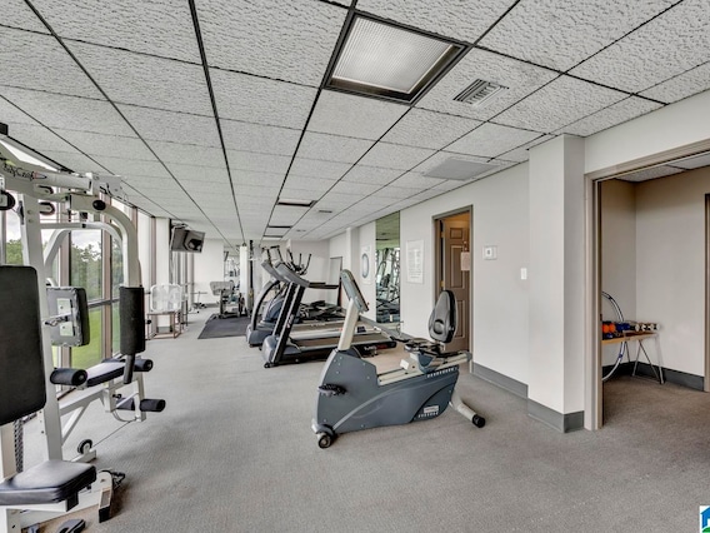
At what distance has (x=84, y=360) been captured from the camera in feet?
14.9

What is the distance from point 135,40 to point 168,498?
2464 mm

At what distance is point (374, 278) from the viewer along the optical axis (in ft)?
25.9

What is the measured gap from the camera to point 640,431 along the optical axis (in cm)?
263

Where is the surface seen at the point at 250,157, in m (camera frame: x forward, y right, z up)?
(3.28, -1.01, 1.07)

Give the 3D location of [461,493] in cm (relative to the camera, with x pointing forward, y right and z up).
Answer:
(195, 65, -136)

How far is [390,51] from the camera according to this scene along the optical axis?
67.6 inches

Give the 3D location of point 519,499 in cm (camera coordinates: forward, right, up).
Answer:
(188, 97, -136)

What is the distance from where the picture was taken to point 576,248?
2.67 metres

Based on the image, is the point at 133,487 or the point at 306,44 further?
the point at 133,487

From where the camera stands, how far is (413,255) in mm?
5745

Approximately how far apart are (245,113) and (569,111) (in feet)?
7.46

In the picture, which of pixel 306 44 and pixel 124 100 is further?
pixel 124 100

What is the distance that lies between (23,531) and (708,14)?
4044 millimetres

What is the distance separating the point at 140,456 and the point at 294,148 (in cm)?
271

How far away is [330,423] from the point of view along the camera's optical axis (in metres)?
2.65

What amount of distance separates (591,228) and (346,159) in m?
2.27

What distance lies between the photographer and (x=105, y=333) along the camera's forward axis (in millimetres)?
4903

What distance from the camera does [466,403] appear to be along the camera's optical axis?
3.27 metres

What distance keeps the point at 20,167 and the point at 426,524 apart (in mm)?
2866

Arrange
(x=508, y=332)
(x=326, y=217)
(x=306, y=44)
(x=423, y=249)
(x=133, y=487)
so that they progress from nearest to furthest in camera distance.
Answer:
(x=306, y=44) < (x=133, y=487) < (x=508, y=332) < (x=423, y=249) < (x=326, y=217)

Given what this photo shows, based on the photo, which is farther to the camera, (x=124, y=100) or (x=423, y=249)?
(x=423, y=249)

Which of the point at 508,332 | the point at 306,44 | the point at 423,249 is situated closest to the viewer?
the point at 306,44
